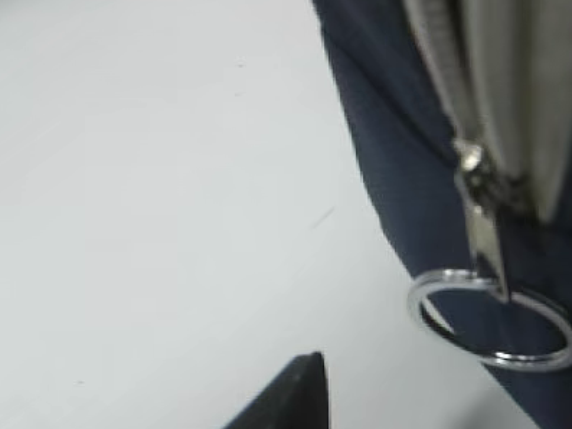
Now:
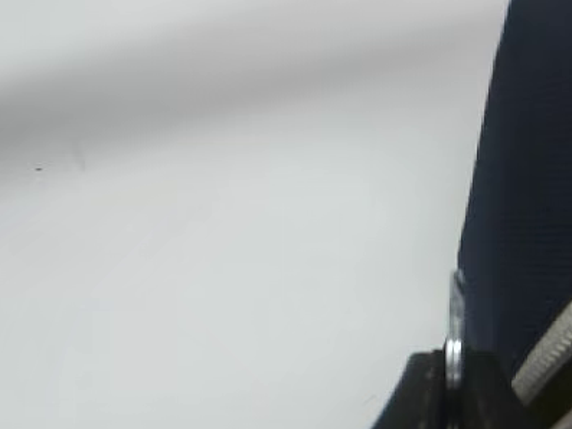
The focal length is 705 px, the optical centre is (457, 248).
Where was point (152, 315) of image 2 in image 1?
[63, 184]
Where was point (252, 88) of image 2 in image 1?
out of view
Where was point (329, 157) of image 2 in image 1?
out of view
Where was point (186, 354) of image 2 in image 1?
[109, 221]
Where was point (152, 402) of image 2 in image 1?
[72, 284]
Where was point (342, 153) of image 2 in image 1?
out of view
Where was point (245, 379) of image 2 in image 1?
[185, 236]
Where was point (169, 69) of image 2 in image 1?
out of view
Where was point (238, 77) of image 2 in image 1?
out of view
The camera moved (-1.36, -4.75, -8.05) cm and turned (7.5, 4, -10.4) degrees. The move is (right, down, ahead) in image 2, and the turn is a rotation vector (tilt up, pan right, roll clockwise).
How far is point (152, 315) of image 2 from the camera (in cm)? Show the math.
In image 1: (63, 184)
Lens distortion: small
Corrected for the turn = (63, 184) rotated by (-7.5, -4, 10.4) degrees = (11, 198)
Disparity in x = 11 - 152 = -141 px
Pixels from centre = 11 - 457 = -446 px
Depth = (focal length * move right - pixels from centre * move ahead) / disparity = (705 * (-1.36) - (-446) * (-8.05)) / (-141) = (-958.8 - 3590.3) / (-141) = -4549.1 / (-141) = 32.3 cm
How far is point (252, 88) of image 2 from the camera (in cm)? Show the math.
In image 1: out of view, so can't triangulate
Depth ~ 44.0 cm
